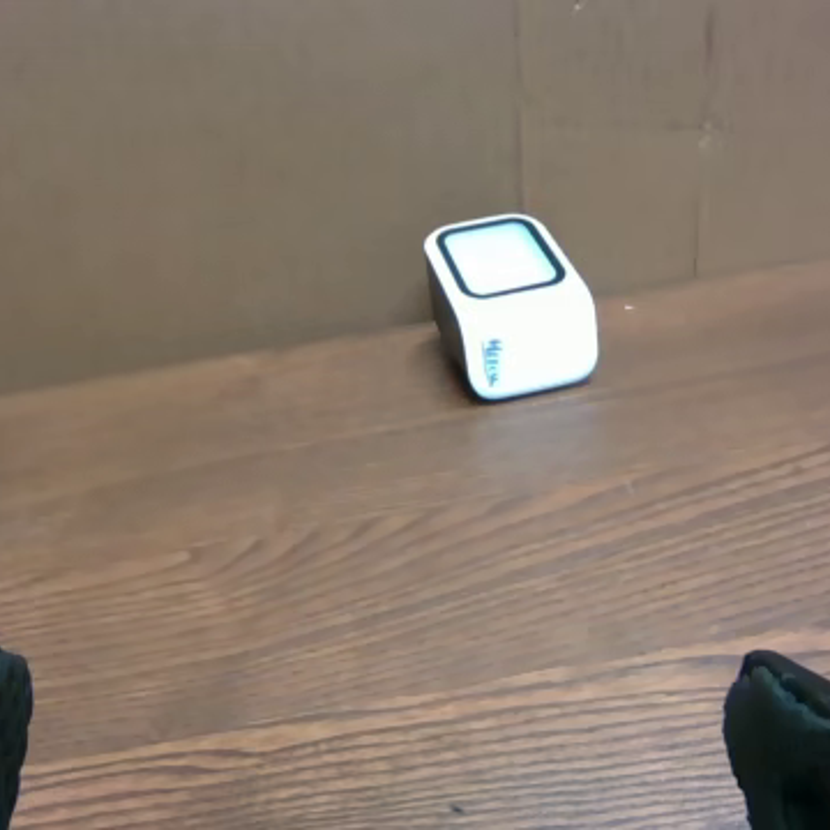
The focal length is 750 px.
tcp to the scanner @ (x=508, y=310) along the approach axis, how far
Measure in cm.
37.9cm.
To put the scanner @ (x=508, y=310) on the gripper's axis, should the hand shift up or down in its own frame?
Down.
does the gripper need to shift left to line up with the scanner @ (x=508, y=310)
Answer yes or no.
No.
